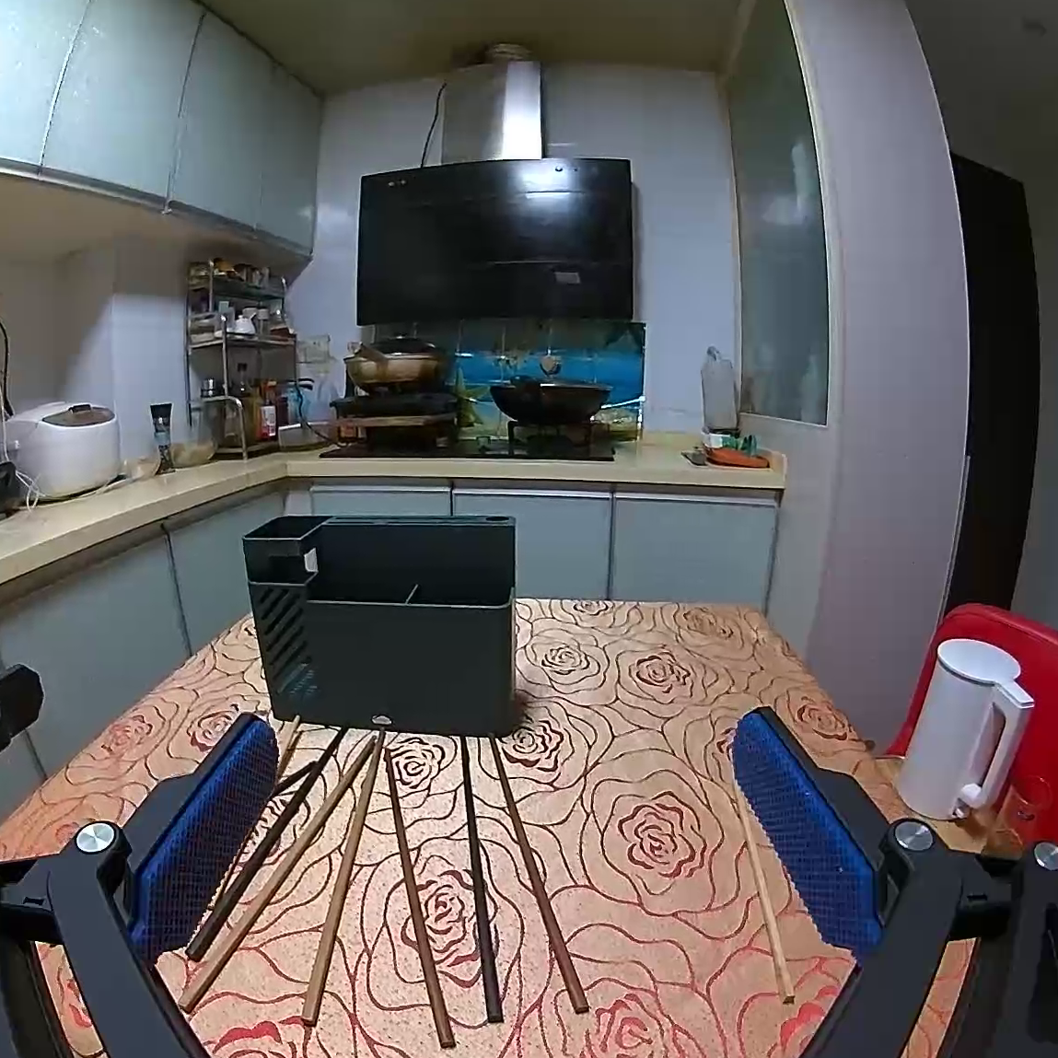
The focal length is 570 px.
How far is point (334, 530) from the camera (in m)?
0.44
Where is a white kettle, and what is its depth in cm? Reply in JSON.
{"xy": [972, 715], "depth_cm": 51.3}
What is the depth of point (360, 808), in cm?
34.8
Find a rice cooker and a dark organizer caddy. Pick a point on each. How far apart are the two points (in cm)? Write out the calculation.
Rice cooker: at (62, 446), depth ≈ 91.6 cm
Dark organizer caddy: at (374, 616), depth ≈ 41.3 cm
Difference in the image plane ≈ 89.2 cm
Depth difference = 91.6 - 41.3 = 50.3 cm
Straight-line distance = sqrt(difference in the image plane^2 + depth difference^2) = sqrt(89.2^2 + 50.3^2) = 102.4 cm
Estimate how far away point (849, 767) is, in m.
0.37
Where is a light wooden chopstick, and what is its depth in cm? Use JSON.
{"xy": [236, 932], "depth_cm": 23.6}
